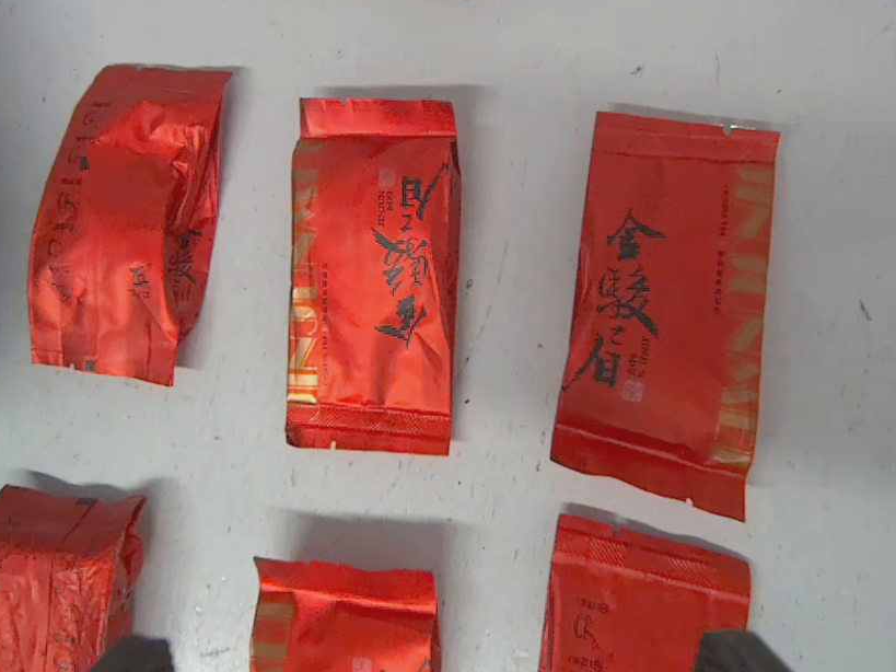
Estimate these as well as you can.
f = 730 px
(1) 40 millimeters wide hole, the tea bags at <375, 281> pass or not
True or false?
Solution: false
